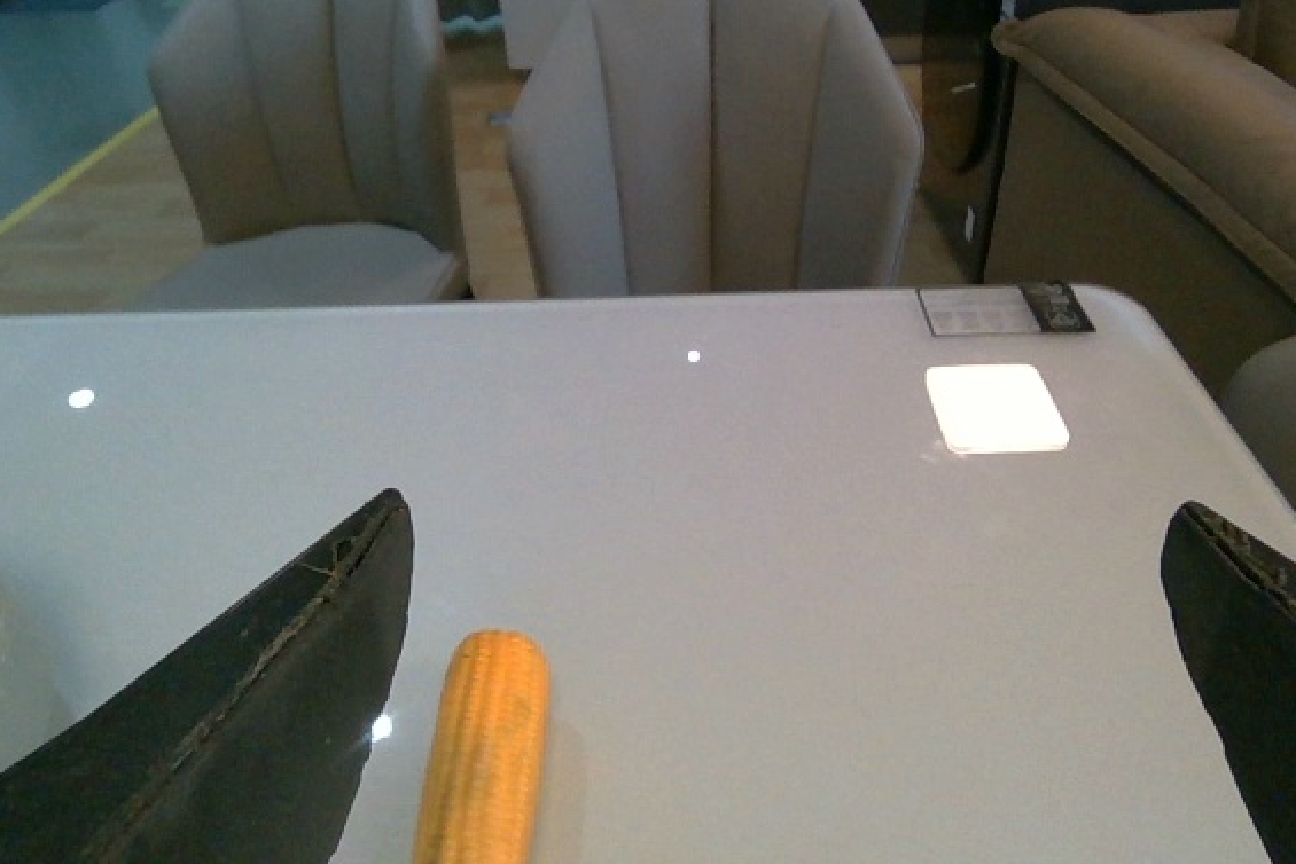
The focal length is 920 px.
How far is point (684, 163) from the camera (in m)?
1.048
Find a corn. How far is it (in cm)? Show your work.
Pixel: (478, 805)
Edge pixels: (434, 743), (543, 758)
Apparent size = √((543 − 434)² + (758 − 743)²) = 110 px
Actual size ≈ 4.7 cm
Distance from the camera = focal length × actual size ÷ apparent size = 920 × 4.7 ÷ 110 = 39.3 cm
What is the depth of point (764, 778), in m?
0.439
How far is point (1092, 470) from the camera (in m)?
0.632
